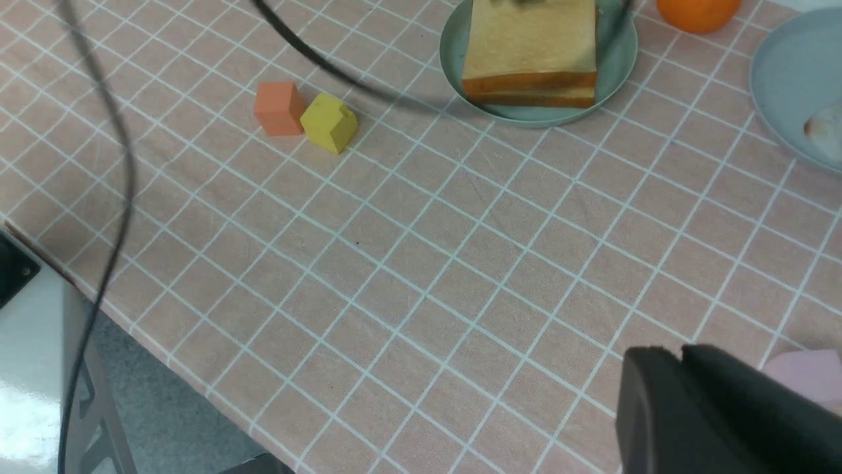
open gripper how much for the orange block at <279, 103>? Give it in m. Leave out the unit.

0.047

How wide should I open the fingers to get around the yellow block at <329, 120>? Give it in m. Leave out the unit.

0.048

